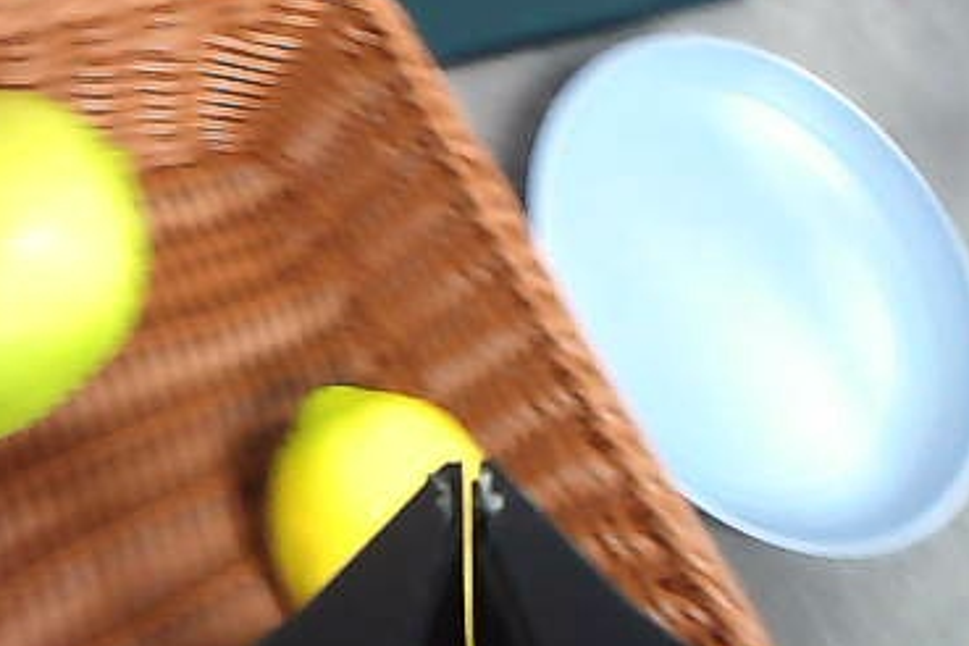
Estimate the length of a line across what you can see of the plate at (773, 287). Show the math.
Real size ≈ 20.9 cm
Edge pixels: (629, 43), (923, 537)
Apparent size = √((923 − 629)² + (537 − 43)²) = 575 px
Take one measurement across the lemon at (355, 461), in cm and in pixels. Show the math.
Real size ≈ 5.1 cm
Edge pixels: (266, 528), (433, 405)
Apparent size = √((433 − 266)² + (528 − 405)²) = 207 px
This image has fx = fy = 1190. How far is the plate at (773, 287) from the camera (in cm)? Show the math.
Distance = focal length × real size ÷ apparent size = 1190 × 20.9 ÷ 575 = 43.3 cm
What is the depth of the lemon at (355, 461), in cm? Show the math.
Distance = focal length × real size ÷ apparent size = 1190 × 5.1 ÷ 207 = 29.3 cm
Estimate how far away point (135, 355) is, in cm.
32.4
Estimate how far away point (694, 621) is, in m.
0.316
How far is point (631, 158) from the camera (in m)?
0.450
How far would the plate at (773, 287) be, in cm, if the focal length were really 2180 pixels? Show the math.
Distance = focal length × real size ÷ apparent size = 2180 × 20.9 ÷ 575 = 79.2 cm
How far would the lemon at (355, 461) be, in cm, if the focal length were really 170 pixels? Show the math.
Distance = focal length × real size ÷ apparent size = 170 × 5.1 ÷ 207 = 4.2 cm
